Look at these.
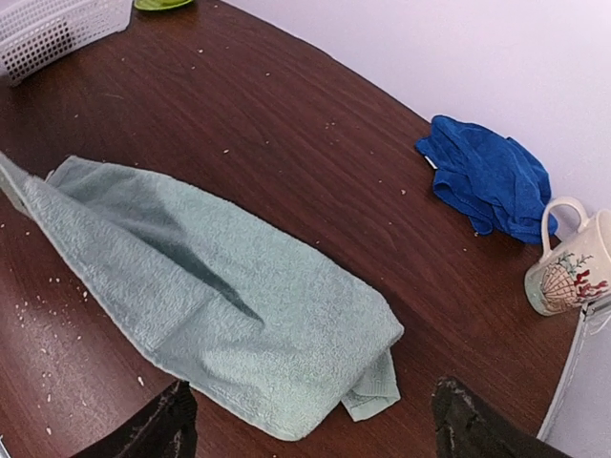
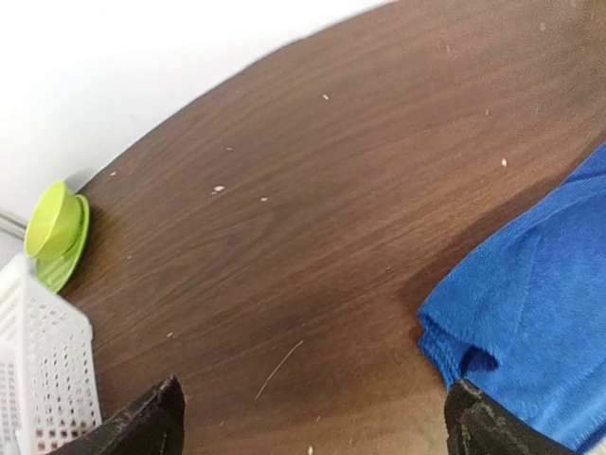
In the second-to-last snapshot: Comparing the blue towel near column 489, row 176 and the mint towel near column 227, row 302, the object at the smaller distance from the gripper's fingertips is the mint towel.
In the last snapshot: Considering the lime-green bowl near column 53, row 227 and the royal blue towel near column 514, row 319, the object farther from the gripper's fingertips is the lime-green bowl.
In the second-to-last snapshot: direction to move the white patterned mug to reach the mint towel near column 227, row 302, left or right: left
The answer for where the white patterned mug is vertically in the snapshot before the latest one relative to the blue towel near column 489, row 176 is down.
